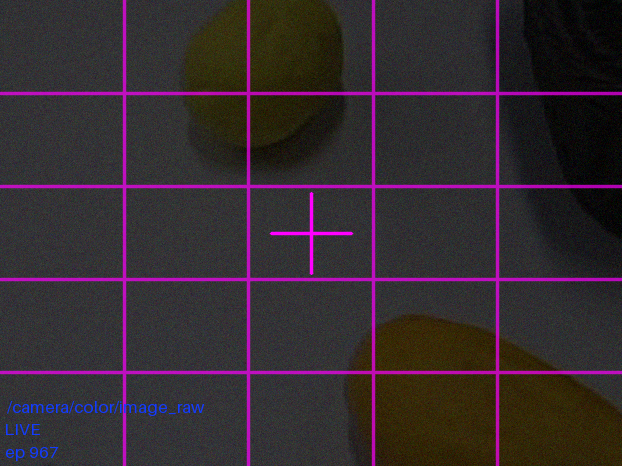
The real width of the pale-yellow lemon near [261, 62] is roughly 76 millimeters.
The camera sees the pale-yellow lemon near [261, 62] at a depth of 440 millimeters.
